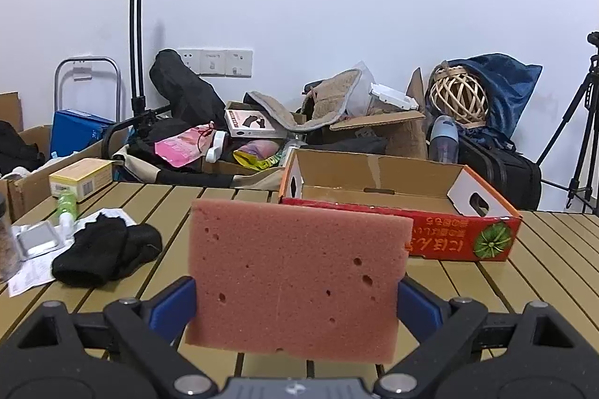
Based on this photo, what's the distance between the black cloth at (109, 252) and the pink sponge at (300, 278) (cm)? Number only.
Answer: 29
Give me the width of the pink sponge at (300, 278), please. In cm, please. Number only.
Answer: 9
For the red cardboard box at (399, 191) and the slatted table at (559, 281), whose distance to the camera is larger?
Answer: red cardboard box
Camera-to-pink sponge at (300, 278) range (cm)? Number only.
Answer: 14
How far into the scene is the black cloth at (109, 252), counting from the camera (cm)? Number only.
Answer: 35
